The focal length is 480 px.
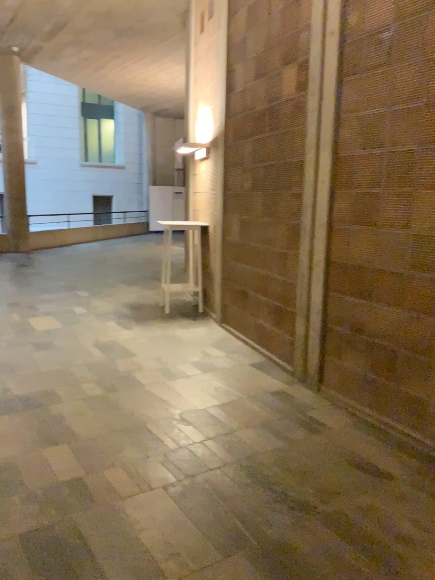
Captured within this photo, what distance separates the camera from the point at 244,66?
4.73 metres

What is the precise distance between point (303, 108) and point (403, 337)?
6.33ft

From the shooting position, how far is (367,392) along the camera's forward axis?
339cm

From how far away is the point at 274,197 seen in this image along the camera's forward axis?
4324 mm

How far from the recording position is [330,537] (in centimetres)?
217

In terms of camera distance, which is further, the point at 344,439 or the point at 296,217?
the point at 296,217

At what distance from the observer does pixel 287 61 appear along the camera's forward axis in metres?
4.02

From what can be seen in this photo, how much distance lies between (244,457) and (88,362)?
79.3 inches

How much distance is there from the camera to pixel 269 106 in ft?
14.3

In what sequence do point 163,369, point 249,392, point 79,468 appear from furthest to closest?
point 163,369 > point 249,392 > point 79,468

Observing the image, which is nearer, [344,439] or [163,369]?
[344,439]

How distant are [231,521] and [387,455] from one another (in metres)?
1.15

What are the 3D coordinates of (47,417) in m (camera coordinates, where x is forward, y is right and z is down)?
(3.27, -1.15, 0.87)

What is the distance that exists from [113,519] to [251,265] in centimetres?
300

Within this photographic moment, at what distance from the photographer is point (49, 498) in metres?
2.40

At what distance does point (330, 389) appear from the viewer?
12.2ft

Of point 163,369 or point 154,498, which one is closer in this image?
point 154,498

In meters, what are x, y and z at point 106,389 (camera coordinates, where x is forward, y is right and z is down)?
(3.75, -0.87, 0.79)

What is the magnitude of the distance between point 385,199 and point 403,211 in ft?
0.56

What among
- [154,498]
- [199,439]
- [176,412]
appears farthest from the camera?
[176,412]

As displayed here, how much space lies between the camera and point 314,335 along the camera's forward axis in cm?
385

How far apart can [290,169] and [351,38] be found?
3.54 ft

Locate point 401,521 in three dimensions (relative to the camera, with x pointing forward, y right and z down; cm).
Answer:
(231, 87, 111)
